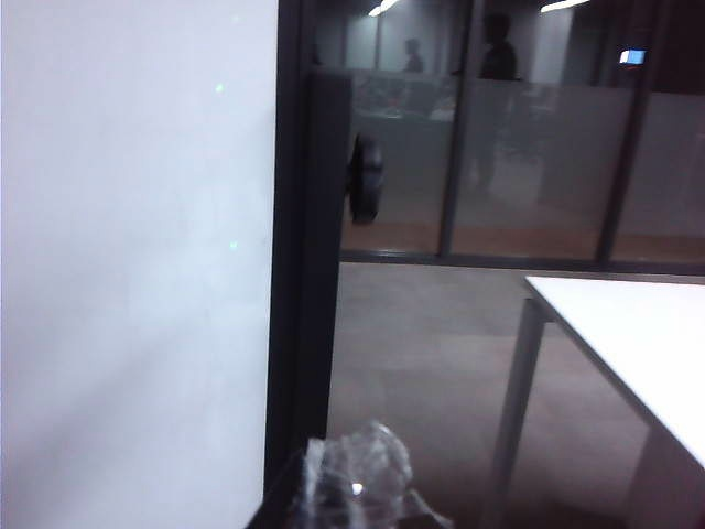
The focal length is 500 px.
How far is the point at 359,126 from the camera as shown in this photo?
9.979 feet

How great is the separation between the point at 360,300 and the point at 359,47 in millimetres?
1459

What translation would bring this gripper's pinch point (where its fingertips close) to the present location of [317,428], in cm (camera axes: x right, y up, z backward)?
(-1.6, -6.4, -21.1)

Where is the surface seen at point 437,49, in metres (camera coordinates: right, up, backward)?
(0.460, 1.243, -2.923)

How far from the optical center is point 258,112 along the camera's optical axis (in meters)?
0.26

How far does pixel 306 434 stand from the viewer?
30.7 centimetres

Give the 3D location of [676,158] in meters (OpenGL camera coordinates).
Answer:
(1.996, 0.658, -3.158)

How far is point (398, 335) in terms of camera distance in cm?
240.4

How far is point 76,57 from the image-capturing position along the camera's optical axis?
9.22 inches

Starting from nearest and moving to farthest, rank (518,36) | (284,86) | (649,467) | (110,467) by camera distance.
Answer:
1. (284,86)
2. (110,467)
3. (649,467)
4. (518,36)

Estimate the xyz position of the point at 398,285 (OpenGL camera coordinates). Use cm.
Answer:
(23.5, -13.7, -297.3)

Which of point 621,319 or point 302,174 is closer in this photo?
point 302,174

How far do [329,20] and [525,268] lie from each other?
199.9cm

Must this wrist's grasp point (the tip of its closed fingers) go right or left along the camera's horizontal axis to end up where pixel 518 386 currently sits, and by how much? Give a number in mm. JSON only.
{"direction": "right", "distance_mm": 374}

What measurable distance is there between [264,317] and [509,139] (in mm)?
3090

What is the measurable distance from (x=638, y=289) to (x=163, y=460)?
109.8cm

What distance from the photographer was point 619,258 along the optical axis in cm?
338.6

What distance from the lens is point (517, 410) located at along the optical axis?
3.836 ft

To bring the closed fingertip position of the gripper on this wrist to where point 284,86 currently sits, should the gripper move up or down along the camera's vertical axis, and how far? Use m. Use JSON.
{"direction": "up", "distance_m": 0.125}

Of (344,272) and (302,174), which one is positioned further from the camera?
(344,272)

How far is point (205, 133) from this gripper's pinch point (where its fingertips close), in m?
0.20

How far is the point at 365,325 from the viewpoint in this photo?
2477mm

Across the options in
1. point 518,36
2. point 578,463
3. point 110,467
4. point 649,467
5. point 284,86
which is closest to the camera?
point 284,86

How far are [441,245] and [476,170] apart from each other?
530 mm

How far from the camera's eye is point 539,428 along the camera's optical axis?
6.009 feet

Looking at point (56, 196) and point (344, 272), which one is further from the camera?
point (344, 272)

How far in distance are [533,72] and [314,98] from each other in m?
3.13
